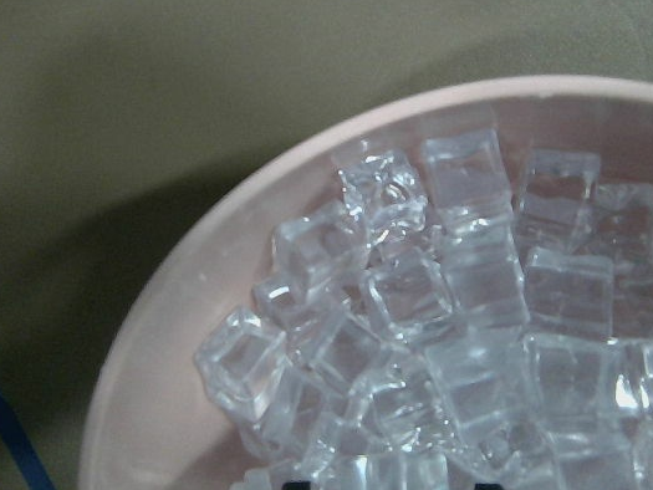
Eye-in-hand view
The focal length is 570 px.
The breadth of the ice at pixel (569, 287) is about 1.0 inches.
